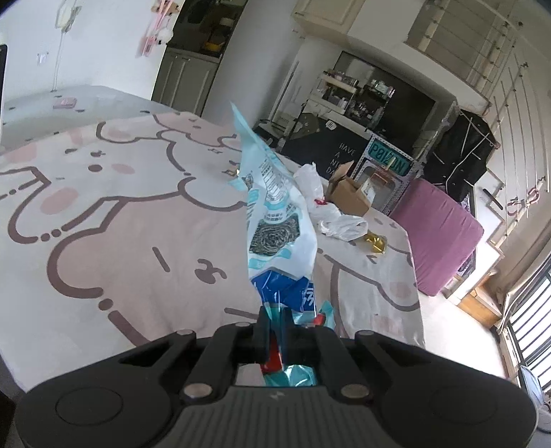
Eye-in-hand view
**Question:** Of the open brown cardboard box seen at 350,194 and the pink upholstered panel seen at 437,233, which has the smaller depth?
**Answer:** The open brown cardboard box

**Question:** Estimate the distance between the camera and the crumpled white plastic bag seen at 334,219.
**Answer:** 42.2 cm

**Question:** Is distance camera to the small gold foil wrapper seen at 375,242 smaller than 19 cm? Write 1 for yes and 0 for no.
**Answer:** 0

